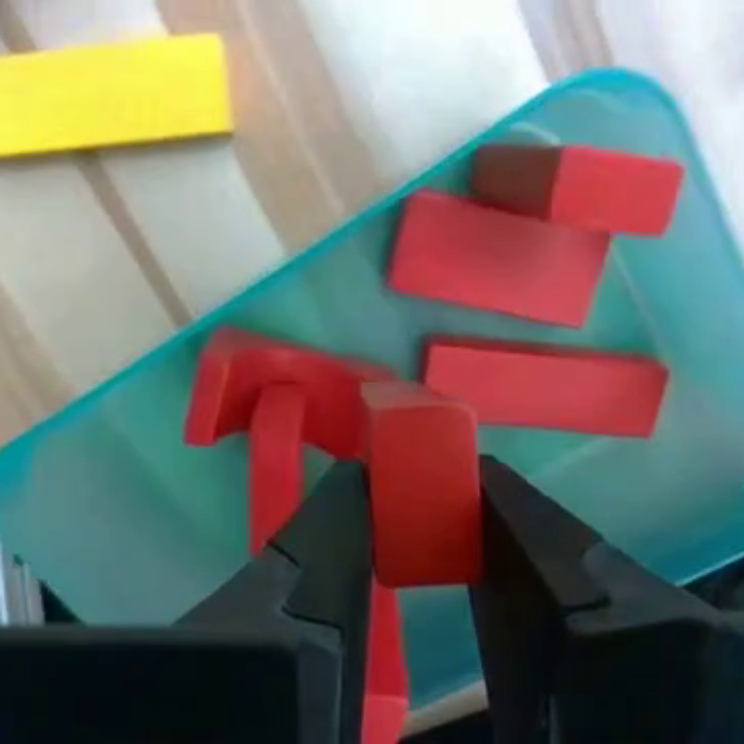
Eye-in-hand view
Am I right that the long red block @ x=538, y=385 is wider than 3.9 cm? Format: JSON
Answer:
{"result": false}
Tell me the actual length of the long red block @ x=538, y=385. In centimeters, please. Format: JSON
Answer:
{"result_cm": 7.5}
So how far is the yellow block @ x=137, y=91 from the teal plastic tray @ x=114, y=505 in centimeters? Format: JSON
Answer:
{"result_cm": 13.1}
